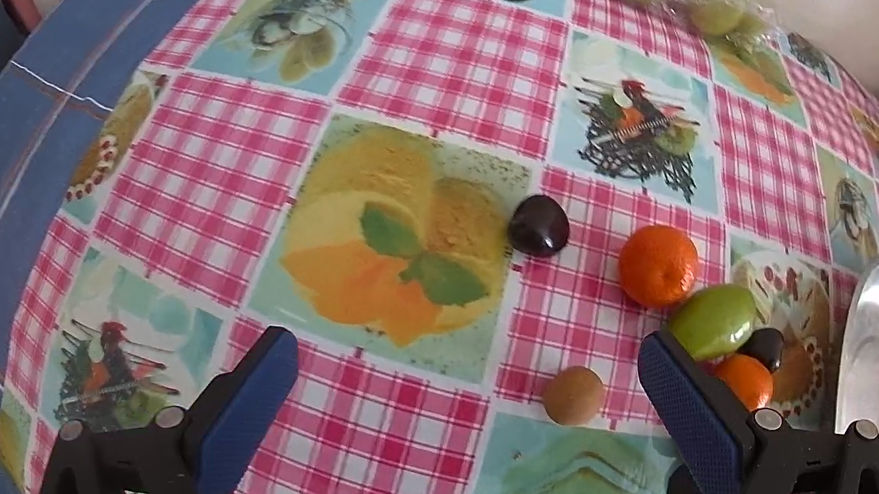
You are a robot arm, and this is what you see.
Operator: After a horizontal flip of the picture, would the dark cherry near (537,229) sit further to the left or right than the green mango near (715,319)?
Robot: right
Operator: In a horizontally flipped copy of this photo, is the green mango to the left or right of the dark cherry near (537,229)?
Robot: left
Operator: Treated as a south-up map, would the green mango lie to the north of the dark cherry near (537,229)?
Robot: yes
